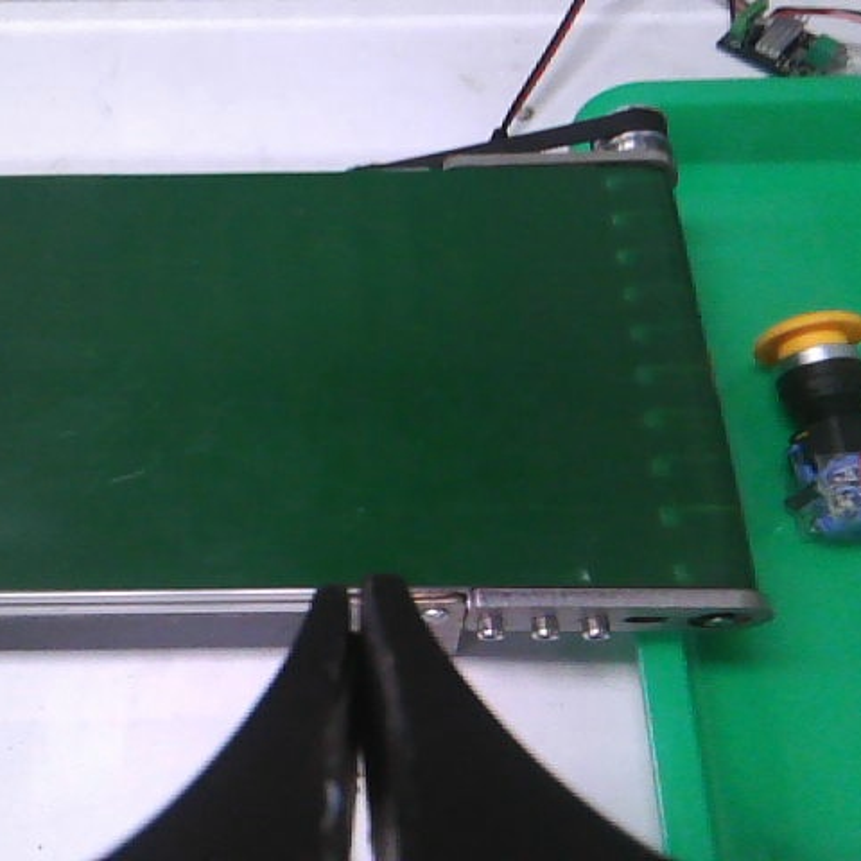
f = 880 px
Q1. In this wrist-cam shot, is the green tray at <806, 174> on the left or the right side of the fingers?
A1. Right

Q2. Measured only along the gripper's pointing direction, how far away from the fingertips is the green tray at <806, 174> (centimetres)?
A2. 29.8 cm

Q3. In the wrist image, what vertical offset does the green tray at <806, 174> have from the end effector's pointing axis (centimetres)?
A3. 3.1 cm up

